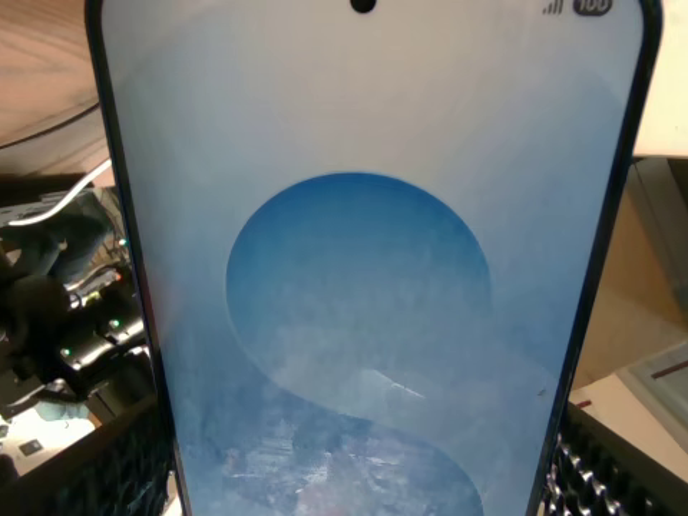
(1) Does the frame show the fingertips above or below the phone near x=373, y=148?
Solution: below
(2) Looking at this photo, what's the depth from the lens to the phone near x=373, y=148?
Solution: 6.9 centimeters
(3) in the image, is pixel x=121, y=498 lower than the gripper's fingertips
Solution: yes
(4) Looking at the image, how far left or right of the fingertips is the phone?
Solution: 0.3 centimeters to the right
